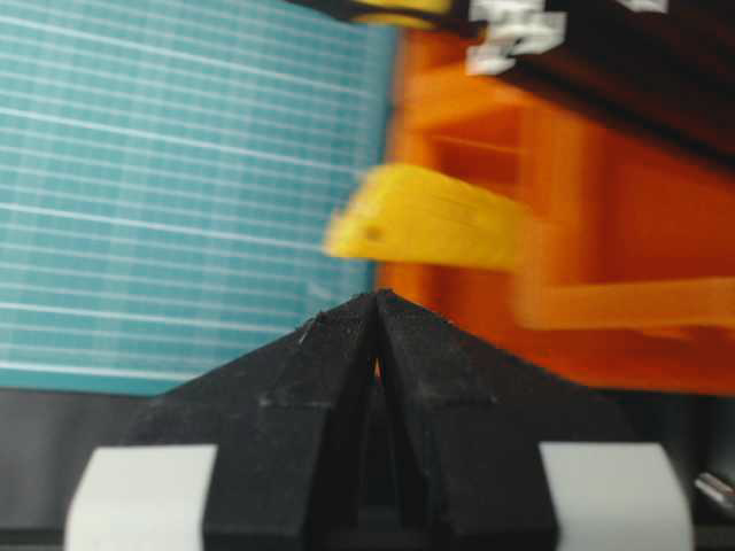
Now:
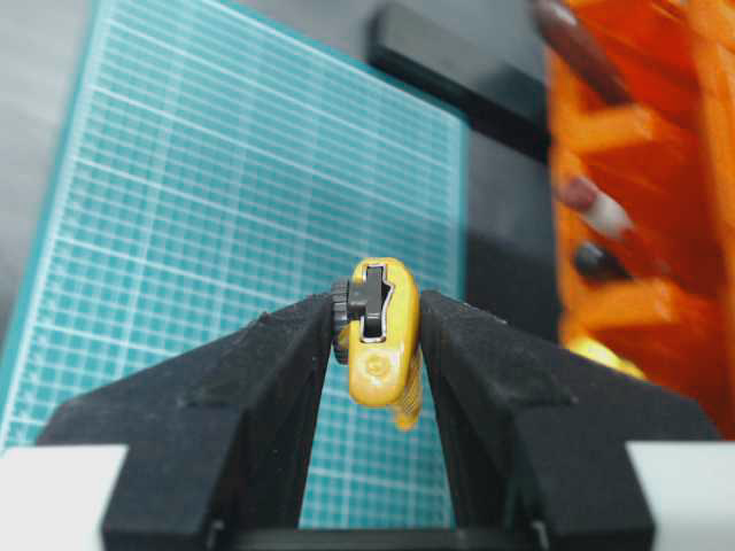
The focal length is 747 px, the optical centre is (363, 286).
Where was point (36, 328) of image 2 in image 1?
out of view
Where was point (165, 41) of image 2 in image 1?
out of view
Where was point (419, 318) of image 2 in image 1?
moved
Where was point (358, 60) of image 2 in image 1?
out of view
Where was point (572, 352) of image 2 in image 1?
on the gripper
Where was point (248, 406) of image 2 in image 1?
on the gripper
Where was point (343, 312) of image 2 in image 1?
moved
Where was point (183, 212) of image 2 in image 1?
out of view
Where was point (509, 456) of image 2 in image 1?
on the gripper
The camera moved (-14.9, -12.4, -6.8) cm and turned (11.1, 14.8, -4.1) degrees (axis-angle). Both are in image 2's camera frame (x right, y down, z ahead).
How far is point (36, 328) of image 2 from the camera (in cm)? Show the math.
Same point in image 1: out of view, so can't triangulate
Depth: about 38.9 cm
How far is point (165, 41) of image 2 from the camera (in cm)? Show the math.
Same point in image 1: out of view, so can't triangulate
Depth: about 48.3 cm
